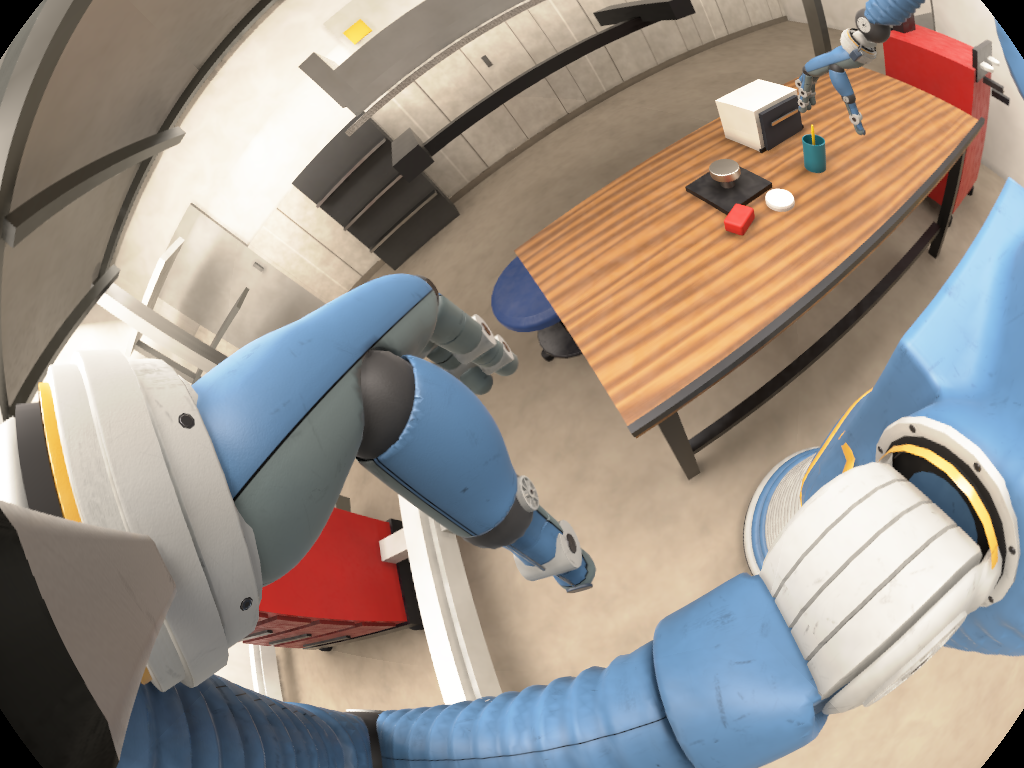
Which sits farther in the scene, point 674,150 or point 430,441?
point 674,150

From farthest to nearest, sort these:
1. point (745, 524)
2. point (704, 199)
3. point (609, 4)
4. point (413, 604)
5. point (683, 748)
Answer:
point (609, 4), point (413, 604), point (745, 524), point (704, 199), point (683, 748)

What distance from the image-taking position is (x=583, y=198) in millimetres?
2648

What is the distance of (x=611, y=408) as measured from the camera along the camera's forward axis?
1738 mm

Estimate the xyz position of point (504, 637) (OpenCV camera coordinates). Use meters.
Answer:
(-0.036, 1.216, 1.462)

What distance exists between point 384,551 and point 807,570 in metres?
1.997

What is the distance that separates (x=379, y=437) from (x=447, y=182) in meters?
4.463

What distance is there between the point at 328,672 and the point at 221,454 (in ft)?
10.176

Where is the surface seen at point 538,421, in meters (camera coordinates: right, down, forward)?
(0.142, 0.201, 1.945)

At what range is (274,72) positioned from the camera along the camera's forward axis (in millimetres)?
2201

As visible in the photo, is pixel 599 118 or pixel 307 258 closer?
pixel 599 118

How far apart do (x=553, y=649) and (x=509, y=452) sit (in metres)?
1.048

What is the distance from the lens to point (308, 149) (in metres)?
2.997

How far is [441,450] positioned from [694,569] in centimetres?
148.8

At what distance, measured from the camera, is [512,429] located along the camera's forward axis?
201.6 cm

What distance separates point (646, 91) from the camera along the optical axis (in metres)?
3.060

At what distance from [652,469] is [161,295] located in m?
5.900

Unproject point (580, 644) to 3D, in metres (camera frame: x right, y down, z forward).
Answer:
(0.294, 1.119, 1.275)

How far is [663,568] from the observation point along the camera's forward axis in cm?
126.4

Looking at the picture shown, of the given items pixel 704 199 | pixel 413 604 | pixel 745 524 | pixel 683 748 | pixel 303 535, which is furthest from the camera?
pixel 413 604

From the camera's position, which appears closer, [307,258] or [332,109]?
[332,109]

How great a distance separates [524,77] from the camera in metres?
1.873

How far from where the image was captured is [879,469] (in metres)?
0.126
